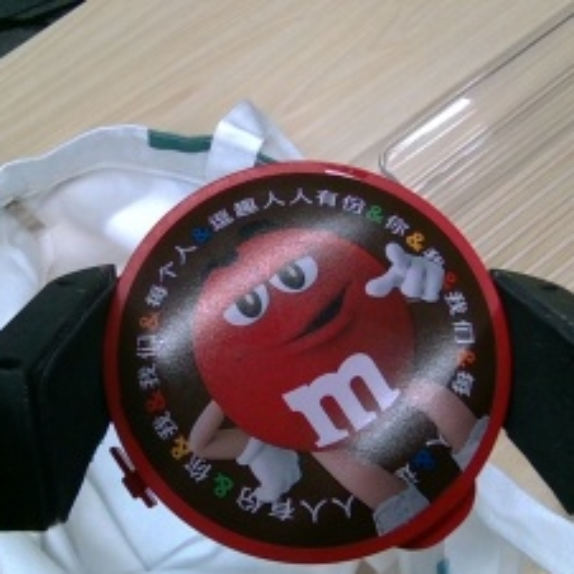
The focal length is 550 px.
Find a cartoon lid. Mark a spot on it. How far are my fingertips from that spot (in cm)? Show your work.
Where the fingertips would meet: pixel (313, 314), depth ≈ 11.2 cm
Cartoon lid: pixel (306, 372), depth ≈ 7.9 cm
Ahead = object depth - fingertip depth = 7.9 - 11.2 = -3.3 cm
Right of the fingertips ≈ -0.4 cm
Down from the fingertips ≈ 0.8 cm
Total distance = √(ahead² + right² + down²) = √((-3.3)² + (-0.4)² + 0.8²) = 3.4 cm
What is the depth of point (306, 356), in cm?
7.9
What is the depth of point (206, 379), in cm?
8.0
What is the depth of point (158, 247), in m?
0.085
